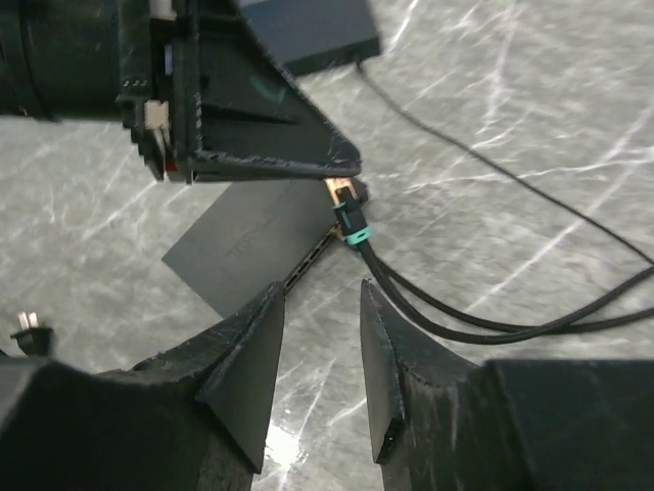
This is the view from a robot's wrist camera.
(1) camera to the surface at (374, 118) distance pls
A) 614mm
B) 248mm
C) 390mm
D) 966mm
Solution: C) 390mm
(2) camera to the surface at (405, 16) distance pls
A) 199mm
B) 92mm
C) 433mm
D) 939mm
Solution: C) 433mm
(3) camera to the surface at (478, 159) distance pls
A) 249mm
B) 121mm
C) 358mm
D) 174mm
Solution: C) 358mm
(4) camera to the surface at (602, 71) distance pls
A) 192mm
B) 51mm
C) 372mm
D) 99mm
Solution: C) 372mm
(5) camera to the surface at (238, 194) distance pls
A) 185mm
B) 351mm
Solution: B) 351mm
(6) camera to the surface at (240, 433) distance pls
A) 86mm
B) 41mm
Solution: A) 86mm
